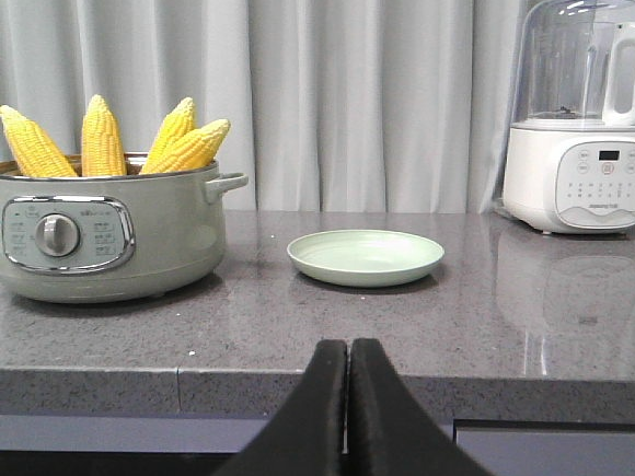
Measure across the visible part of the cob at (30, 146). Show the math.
Real size ≈ 4.3 cm
Opposite edges: (15, 158), (47, 134)
Size in pixels = √((47 − 15)² + (158 − 134)²) = 40 px
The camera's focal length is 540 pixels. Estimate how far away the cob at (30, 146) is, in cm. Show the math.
Distance = focal length × real size ÷ size in pixels = 540 × 4.3 ÷ 40 = 58.0 cm
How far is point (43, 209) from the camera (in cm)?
50.7
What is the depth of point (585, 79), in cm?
87.4
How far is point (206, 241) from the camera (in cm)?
60.5
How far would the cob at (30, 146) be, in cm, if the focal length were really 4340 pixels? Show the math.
Distance = focal length × real size ÷ size in pixels = 4340 × 4.3 ÷ 40 = 466.6 cm
